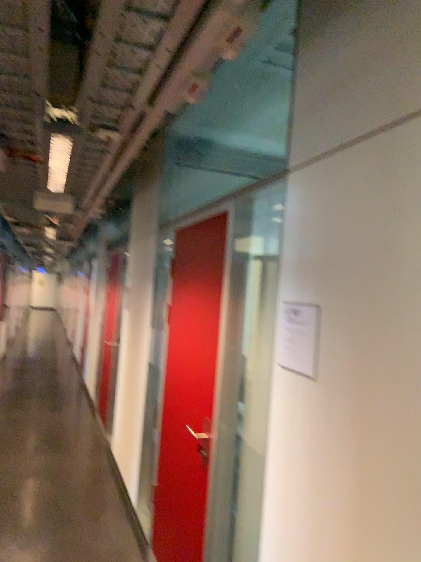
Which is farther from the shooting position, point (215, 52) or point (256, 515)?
point (256, 515)

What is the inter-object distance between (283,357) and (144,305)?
2657mm

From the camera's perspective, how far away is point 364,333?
116 cm

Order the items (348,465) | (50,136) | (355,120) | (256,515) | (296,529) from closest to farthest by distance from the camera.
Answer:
(348,465) < (355,120) < (296,529) < (50,136) < (256,515)

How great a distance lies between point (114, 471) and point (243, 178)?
3070 mm

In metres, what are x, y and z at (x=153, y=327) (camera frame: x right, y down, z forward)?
(-0.46, 0.43, 3.84)

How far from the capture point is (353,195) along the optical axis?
127 cm

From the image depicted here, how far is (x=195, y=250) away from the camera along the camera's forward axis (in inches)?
106

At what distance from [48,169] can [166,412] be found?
1862mm

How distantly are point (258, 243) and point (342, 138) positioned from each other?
737 mm

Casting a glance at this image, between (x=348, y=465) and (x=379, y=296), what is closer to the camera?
(x=379, y=296)

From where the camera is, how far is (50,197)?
9.79ft

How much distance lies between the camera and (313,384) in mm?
1387

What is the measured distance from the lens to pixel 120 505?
12.3 ft

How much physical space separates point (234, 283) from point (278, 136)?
7.17 ft

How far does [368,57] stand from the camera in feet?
4.18

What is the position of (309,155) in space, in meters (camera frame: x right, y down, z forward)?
(0.33, -0.40, 1.56)

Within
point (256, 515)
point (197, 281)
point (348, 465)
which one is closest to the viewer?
point (348, 465)

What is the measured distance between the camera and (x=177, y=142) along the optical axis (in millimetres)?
3664

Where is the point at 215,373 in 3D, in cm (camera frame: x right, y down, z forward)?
(2, 47, 221)

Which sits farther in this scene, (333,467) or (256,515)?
(256,515)

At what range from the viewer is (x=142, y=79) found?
1338 millimetres

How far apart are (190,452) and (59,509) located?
1.71m
